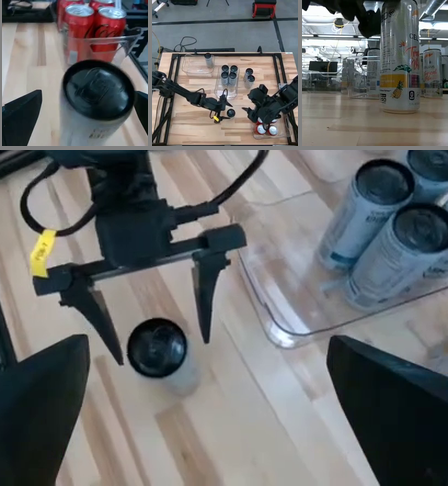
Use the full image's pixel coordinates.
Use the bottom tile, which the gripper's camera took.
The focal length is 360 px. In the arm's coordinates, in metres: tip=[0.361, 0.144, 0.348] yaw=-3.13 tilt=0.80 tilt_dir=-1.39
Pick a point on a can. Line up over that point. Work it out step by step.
Can: pixel (155, 348)
Where the gripper would land: (235, 425)
Gap right in the picture ≈ -0.063 m
Gap up in the picture ≈ 0.054 m
Picture right, in the arm's axes = (cos(yaw), sin(yaw)) = (cos(-3.13), sin(-3.13)) = (-1.000, -0.012)
Picture up, in the arm's axes = (-sin(yaw), cos(yaw)) = (0.012, -1.000)
Move = gap right × picture right + gap up × picture up = -0.063 × (-1.000, -0.012) + 0.054 × (0.012, -1.000) = (0.064, -0.053) m
New position = tip + move = (0.361, 0.144) + (0.064, -0.053) = (0.425, 0.091) m
Length of the move = √(0.064² + (-0.053)²) = 0.083 m
Lined up already (within 0.02 m)? 0.083 ≥ 0.02, so no
